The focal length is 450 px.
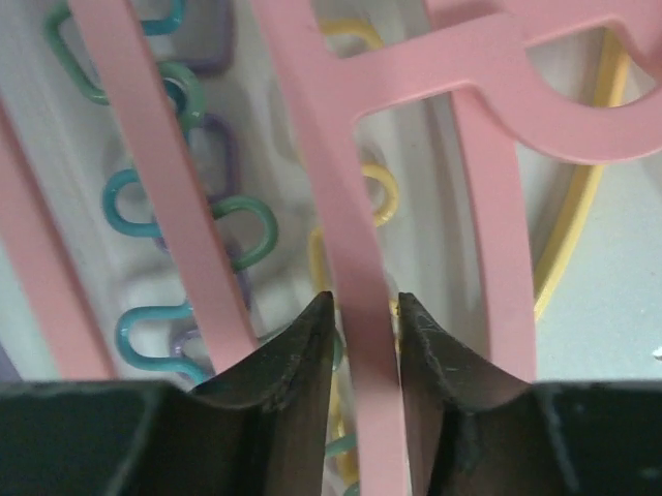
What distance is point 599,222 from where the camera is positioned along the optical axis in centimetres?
15.8

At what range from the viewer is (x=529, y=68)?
117 millimetres

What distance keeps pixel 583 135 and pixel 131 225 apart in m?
0.148

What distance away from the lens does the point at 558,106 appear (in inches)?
4.65

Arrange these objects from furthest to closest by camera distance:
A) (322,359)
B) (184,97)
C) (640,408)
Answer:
(184,97) → (322,359) → (640,408)

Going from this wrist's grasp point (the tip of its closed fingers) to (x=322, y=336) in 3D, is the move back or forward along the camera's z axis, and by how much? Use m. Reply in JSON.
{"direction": "back", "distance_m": 0.036}

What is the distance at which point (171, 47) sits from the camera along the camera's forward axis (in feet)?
0.532

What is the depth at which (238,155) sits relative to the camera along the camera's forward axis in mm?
165

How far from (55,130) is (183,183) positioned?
6.5 centimetres

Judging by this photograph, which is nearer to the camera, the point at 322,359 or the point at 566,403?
the point at 566,403

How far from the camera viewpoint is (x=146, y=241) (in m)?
0.172

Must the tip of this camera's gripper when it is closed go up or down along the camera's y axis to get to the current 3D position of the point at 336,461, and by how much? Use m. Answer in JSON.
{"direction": "down", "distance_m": 0.065}

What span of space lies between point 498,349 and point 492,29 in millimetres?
94

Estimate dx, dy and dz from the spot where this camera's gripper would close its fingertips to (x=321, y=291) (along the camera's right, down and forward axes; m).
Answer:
(-0.015, -0.002, 0.016)

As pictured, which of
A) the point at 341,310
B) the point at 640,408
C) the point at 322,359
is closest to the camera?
the point at 640,408

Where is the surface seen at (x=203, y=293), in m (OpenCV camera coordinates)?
(-0.041, 0.015, 0.147)

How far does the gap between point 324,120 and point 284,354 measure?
66mm

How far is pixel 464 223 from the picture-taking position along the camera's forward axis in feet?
0.531

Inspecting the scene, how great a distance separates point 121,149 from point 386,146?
9.6 cm

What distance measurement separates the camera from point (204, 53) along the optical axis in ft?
0.530

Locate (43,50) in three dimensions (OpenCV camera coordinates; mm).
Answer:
(-101, -70, 166)

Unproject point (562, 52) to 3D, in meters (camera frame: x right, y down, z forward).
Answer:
(0.082, -0.070, 0.151)

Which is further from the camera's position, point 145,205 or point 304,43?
point 145,205

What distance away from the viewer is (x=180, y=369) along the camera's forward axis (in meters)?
0.168

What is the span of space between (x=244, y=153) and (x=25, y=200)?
0.078m

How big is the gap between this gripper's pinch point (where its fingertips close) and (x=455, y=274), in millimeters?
39
